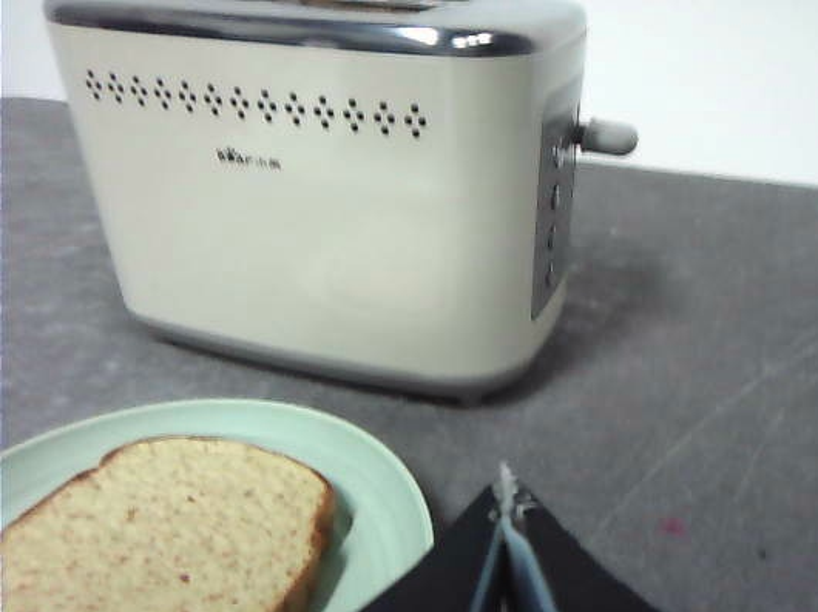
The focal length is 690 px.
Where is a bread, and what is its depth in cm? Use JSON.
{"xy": [141, 540], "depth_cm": 25.3}
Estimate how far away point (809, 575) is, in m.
0.279
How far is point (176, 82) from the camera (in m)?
0.301
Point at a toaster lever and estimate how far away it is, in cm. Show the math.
Pixel: (605, 137)
Endpoints: (577, 133), (638, 142)
Size in the image = sqrt((638 - 577)^2 + (142 - 133)^2) = 62 px
Actual size ≈ 3.1 cm
Distance = focal length * actual size / size in the image = 690 * 3.1 / 62 = 34.5 cm
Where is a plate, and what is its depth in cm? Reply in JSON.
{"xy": [389, 514], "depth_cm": 28.2}
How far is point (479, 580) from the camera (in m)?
0.093
